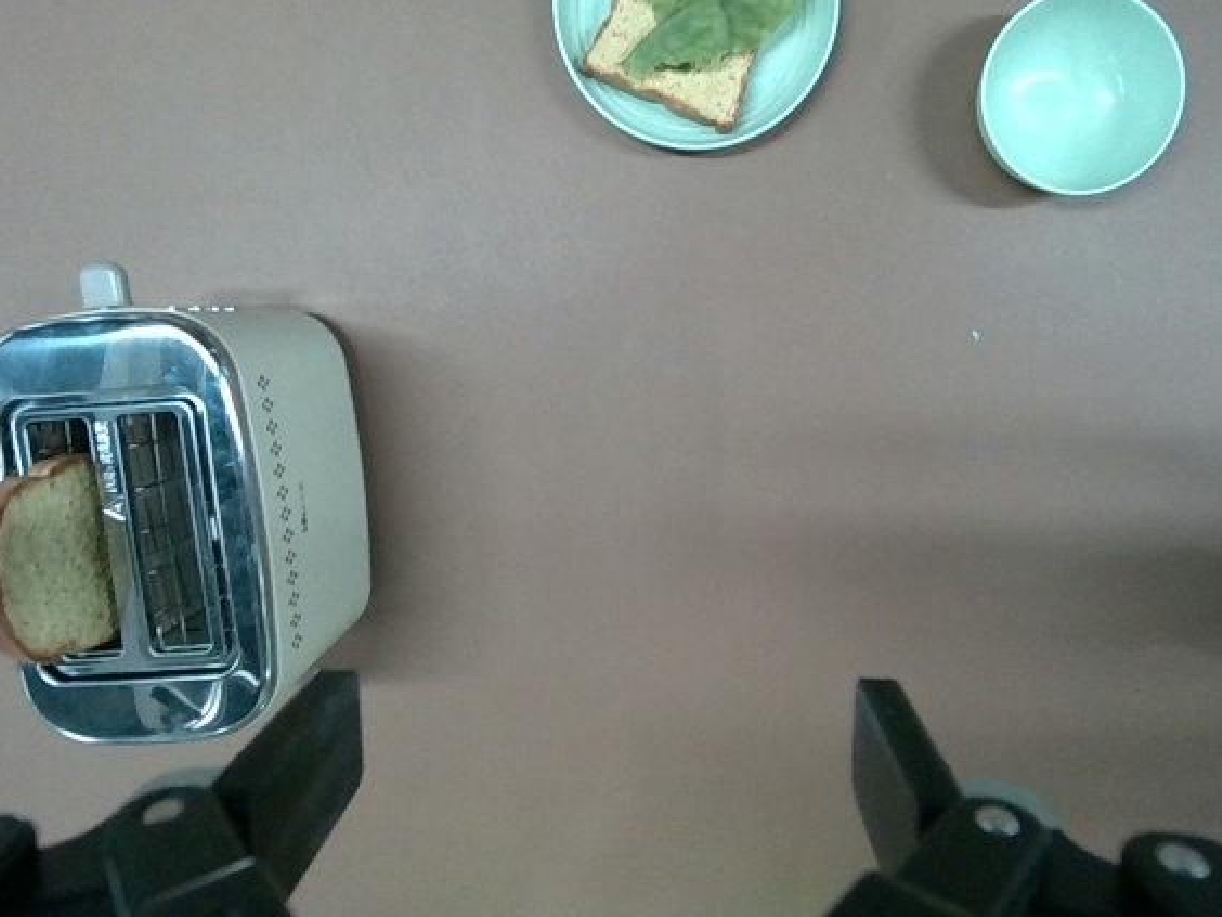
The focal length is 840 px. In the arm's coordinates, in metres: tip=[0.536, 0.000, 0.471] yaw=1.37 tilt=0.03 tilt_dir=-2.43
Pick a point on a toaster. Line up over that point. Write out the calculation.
Toaster: at (209, 412)
Where the gripper would land: (661, 443)
Gap right in the picture: about -0.244 m
Gap up in the picture: about 0.041 m
Picture right, in the arm's axes = (cos(yaw), sin(yaw)) = (cos(1.37), sin(1.37)) = (0.199, 0.980)
Picture up, in the arm's axes = (-sin(yaw), cos(yaw)) = (-0.980, 0.199)
Move = gap right * picture right + gap up * picture up = -0.244 * (0.199, 0.980) + 0.041 * (-0.980, 0.199) = (-0.089, -0.231) m
Target = tip + move = (0.536, 0.000) + (-0.089, -0.231) = (0.447, -0.231) m
Length of the move = sqrt((-0.089)^2 + (-0.231)^2) = 0.248 m
Lined up already (within 0.02 m)? 0.248 >= 0.02, so no
